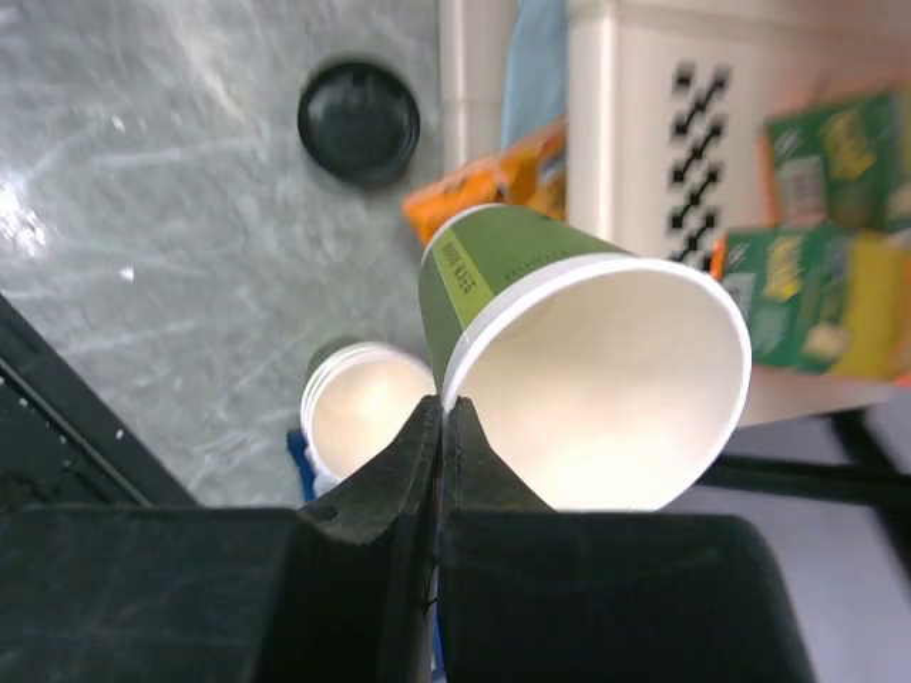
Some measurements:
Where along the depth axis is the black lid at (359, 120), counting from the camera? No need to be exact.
43 cm.
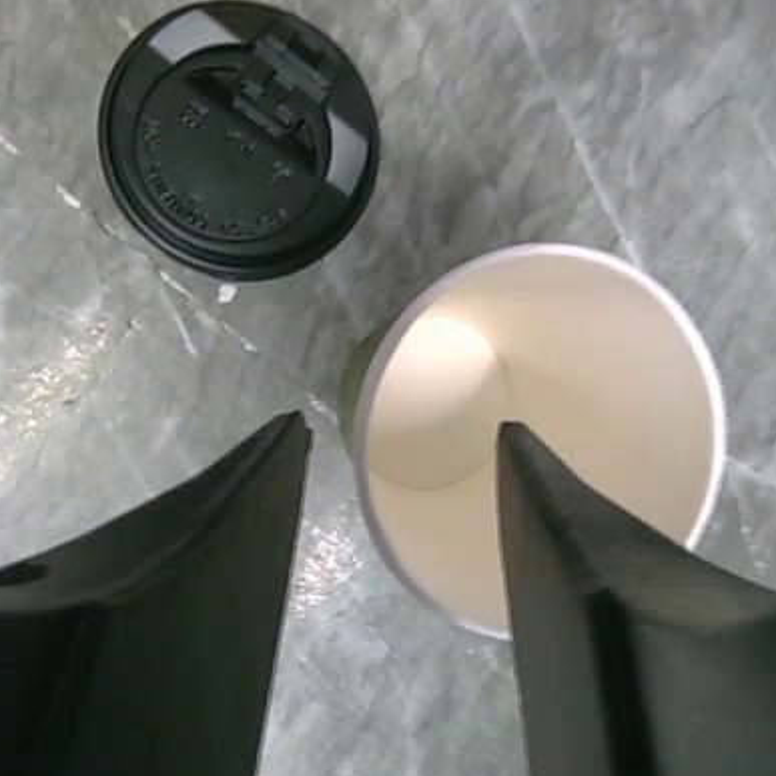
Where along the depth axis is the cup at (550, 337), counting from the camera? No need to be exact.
24 cm.
